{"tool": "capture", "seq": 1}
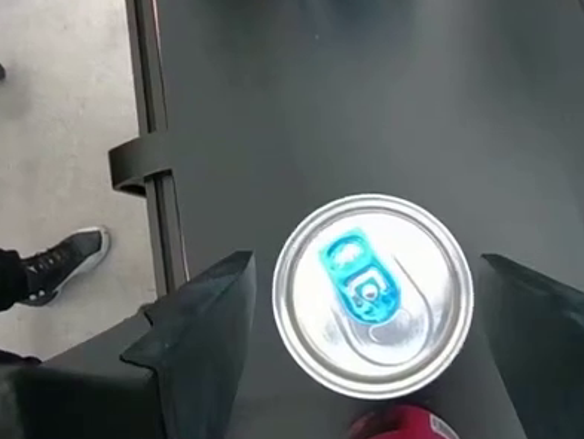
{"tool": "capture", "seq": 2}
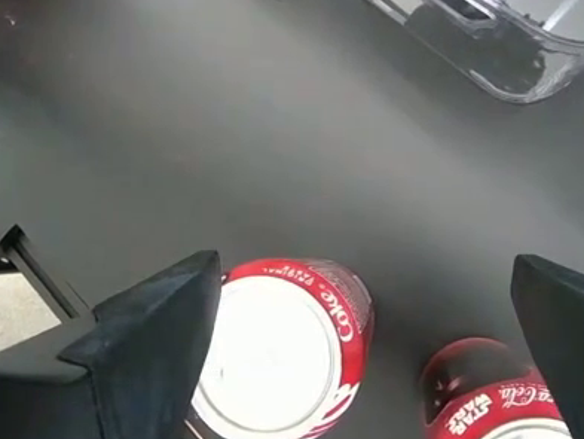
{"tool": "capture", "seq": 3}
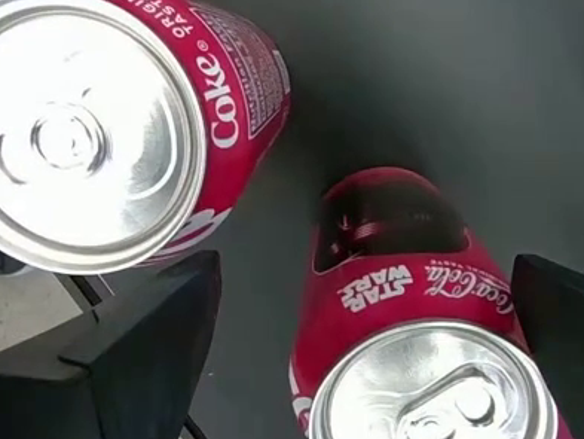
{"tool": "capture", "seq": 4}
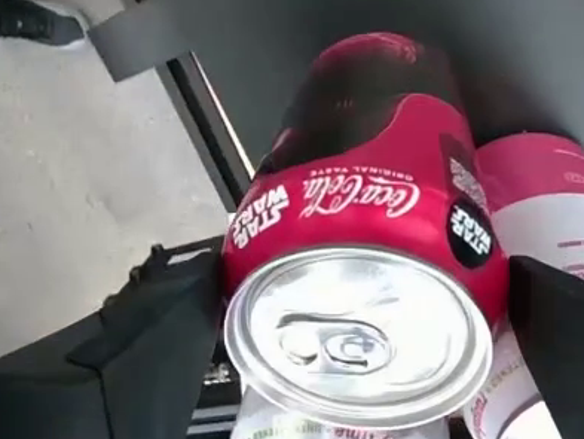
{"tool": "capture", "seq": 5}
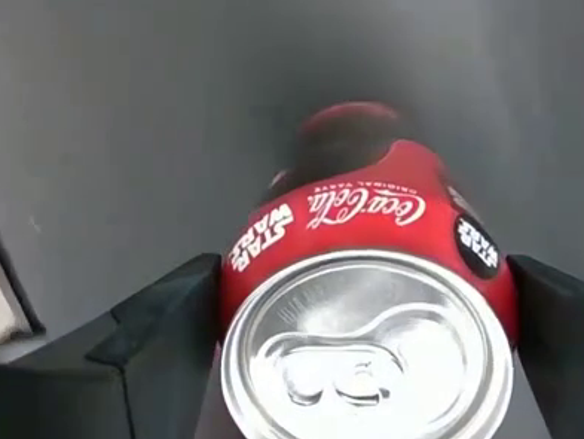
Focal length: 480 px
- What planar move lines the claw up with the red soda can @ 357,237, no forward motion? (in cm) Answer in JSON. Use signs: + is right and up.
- {"right_cm": -0.4, "up_cm": 1.6}
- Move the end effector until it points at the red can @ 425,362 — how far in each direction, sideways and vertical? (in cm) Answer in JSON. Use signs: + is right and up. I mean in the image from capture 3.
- {"right_cm": 1.2, "up_cm": -1.7}
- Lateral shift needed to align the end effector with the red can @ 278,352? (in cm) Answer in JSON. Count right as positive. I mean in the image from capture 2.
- {"right_cm": -2.5}
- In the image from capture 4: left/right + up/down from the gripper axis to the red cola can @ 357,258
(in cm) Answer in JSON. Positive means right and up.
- {"right_cm": -0.4, "up_cm": 1.4}
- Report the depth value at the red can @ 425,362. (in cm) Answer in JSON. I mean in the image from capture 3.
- {"estimate_cm": 10.5}
